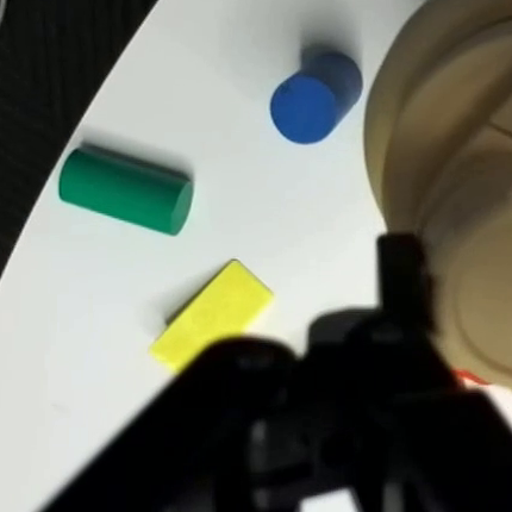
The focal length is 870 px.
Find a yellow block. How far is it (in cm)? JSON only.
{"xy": [211, 313], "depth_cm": 45.6}
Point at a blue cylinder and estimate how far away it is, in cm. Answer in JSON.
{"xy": [312, 97], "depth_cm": 35.8}
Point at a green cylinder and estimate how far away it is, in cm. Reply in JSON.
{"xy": [124, 191], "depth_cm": 42.8}
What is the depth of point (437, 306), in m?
0.153
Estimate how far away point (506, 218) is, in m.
0.150
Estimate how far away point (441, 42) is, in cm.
19.8
